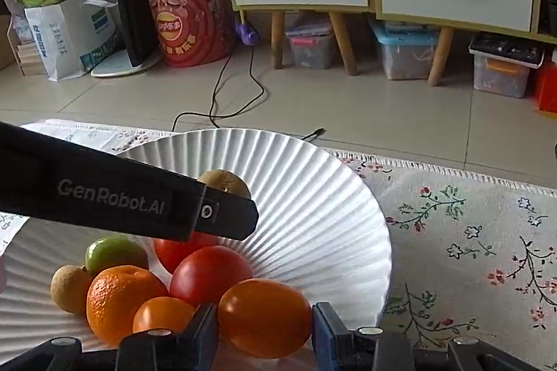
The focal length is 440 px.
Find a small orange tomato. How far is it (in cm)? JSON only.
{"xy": [265, 317], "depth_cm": 13.5}
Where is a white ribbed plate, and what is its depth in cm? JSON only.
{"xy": [321, 238], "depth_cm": 21.4}
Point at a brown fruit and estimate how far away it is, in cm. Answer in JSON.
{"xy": [70, 285], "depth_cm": 20.1}
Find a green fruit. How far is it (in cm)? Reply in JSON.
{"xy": [109, 251], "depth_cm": 21.7}
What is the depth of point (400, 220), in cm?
25.3
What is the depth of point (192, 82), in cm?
122.6
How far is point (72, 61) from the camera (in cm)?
143.9
